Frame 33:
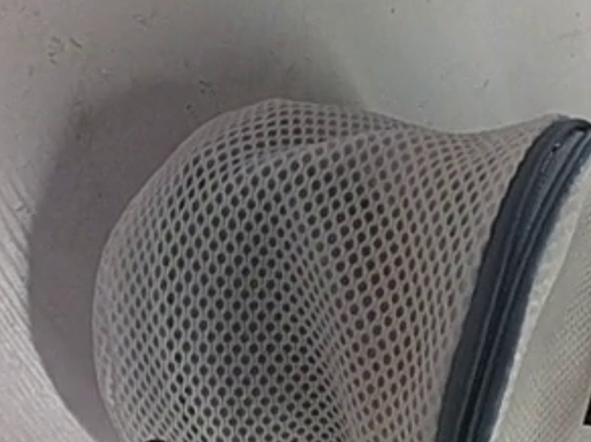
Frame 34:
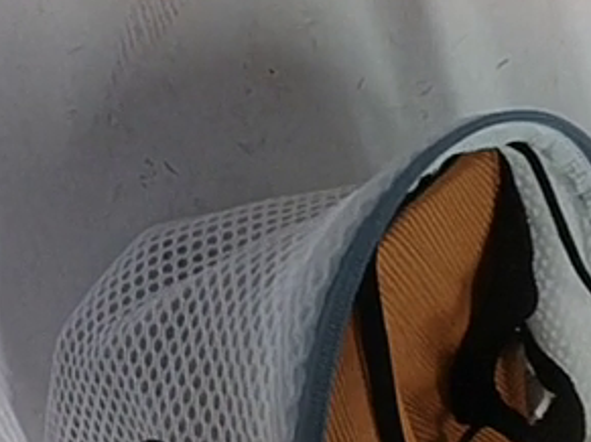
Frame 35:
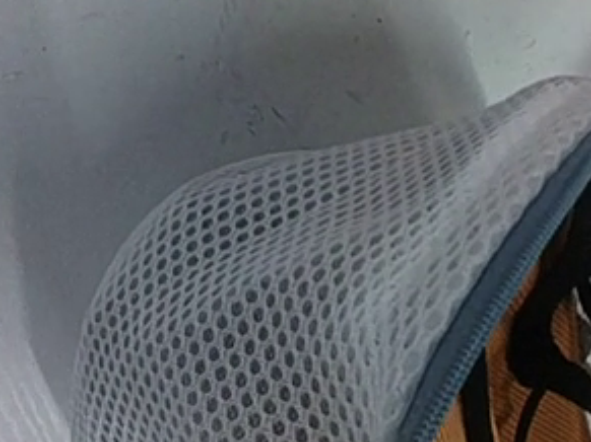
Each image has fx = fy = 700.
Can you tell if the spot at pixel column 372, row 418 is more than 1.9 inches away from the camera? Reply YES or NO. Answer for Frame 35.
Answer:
YES
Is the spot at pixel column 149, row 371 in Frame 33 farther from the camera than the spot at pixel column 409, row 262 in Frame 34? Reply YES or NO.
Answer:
YES
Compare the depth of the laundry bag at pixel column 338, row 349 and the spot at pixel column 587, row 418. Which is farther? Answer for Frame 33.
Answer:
spot at pixel column 587, row 418
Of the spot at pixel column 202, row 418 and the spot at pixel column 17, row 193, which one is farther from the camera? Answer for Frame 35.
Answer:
spot at pixel column 17, row 193
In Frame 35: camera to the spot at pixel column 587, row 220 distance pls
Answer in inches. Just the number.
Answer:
6.5
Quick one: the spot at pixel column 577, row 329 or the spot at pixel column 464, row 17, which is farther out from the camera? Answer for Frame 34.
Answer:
spot at pixel column 464, row 17
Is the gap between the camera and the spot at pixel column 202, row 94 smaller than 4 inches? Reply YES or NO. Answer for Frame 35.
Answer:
NO
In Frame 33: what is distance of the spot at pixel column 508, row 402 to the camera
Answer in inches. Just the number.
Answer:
6.7
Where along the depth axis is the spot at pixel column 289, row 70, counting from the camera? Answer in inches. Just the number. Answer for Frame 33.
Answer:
11.7
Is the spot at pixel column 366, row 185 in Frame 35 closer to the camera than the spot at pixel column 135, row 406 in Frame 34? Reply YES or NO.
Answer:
YES
